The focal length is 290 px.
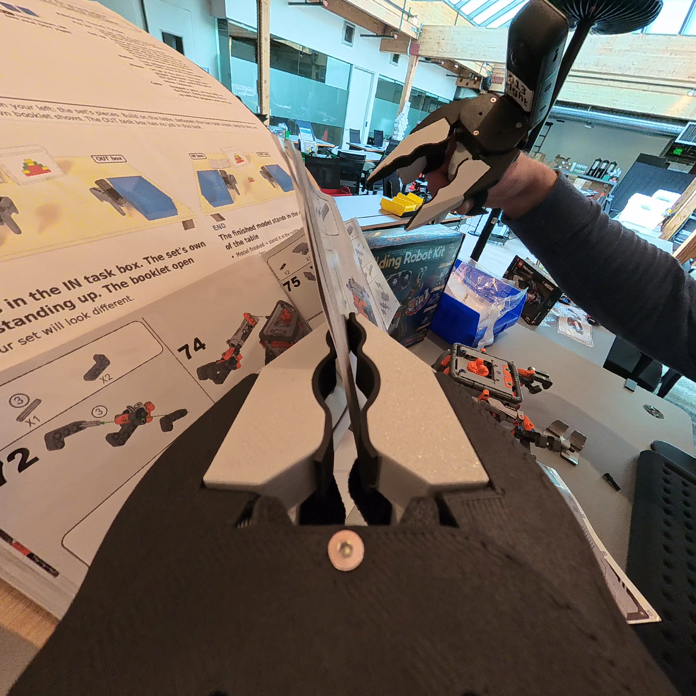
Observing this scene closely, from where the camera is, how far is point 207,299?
17.5 cm

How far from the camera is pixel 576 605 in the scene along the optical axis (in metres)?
0.05

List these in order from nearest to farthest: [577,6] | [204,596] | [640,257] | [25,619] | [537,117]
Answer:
[204,596]
[25,619]
[537,117]
[640,257]
[577,6]

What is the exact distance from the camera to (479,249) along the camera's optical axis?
63.53 inches

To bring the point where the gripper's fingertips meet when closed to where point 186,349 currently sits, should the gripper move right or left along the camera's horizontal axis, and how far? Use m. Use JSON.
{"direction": "left", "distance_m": 0.088}

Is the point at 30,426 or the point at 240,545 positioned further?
the point at 30,426

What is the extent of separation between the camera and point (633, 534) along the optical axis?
14.80 inches

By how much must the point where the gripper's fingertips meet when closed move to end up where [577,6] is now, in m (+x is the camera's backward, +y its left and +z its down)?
(-0.862, -0.797, -1.171)

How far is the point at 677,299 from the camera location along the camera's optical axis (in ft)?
1.11

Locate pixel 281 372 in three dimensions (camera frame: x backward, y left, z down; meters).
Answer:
(-0.096, 0.022, 0.008)

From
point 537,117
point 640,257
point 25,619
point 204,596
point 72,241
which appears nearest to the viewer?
point 204,596

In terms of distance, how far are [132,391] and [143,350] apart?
20mm

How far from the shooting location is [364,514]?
0.34 metres

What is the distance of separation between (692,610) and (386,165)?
1.872 feet

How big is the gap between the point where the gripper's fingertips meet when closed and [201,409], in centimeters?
9.2

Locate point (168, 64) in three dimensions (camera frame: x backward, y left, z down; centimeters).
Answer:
(-23.9, 14.7, -23.2)

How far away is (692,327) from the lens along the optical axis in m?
0.34

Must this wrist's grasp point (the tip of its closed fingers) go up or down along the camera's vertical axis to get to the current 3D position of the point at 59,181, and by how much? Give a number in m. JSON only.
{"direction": "up", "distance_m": 0.062}

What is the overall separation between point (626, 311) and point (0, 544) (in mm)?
543

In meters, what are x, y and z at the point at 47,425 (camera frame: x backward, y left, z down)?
(-0.111, 0.114, 0.029)

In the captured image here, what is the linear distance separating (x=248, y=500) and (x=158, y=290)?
139mm

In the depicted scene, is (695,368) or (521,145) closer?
(521,145)

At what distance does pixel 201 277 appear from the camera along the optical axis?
0.18m

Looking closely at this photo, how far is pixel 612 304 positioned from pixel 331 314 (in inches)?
16.90

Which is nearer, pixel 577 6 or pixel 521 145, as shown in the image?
pixel 521 145

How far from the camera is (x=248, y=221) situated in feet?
0.72

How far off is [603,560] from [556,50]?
0.51 m
